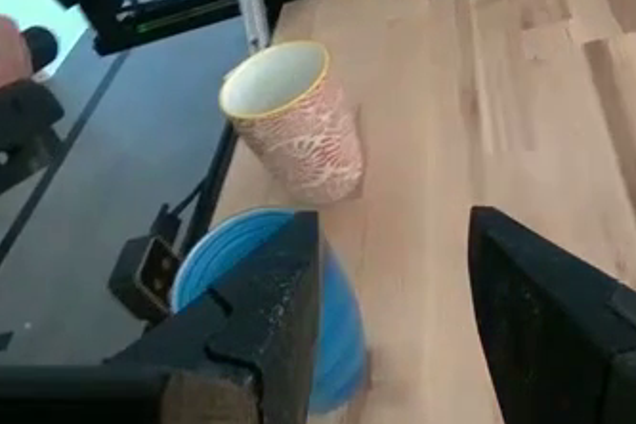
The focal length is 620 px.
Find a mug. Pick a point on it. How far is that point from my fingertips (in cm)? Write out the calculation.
Where the fingertips would meet: pixel (396, 235), depth: about 10.9 cm
Mug: pixel (289, 63), depth: about 46.7 cm
Forward = object depth - fingertip depth = 46.7 - 10.9 = 35.8 cm
Right of the fingertips: about -4.6 cm
Down from the fingertips: about -6.8 cm
Straight-line distance = sqrt(forward^2 + right^2 + down^2) = sqrt(35.8^2 + (-4.6)^2 + (-6.8)^2) = 36.7 cm
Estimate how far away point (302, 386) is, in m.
0.084
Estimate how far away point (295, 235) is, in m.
0.092
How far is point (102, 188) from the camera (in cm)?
220.5
